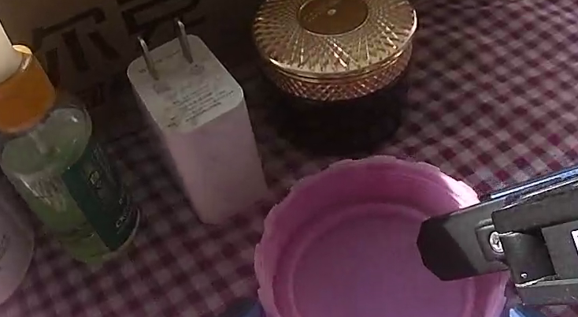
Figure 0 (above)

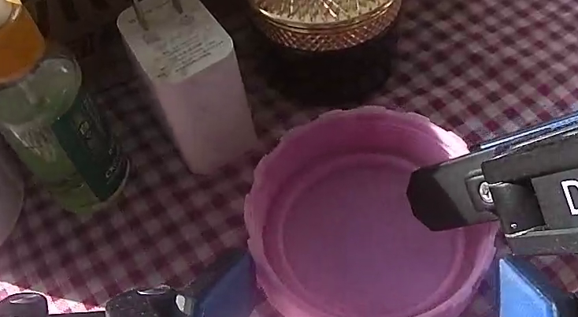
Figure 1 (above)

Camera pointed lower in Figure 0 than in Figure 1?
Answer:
No
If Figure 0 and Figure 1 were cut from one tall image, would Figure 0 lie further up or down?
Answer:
Up
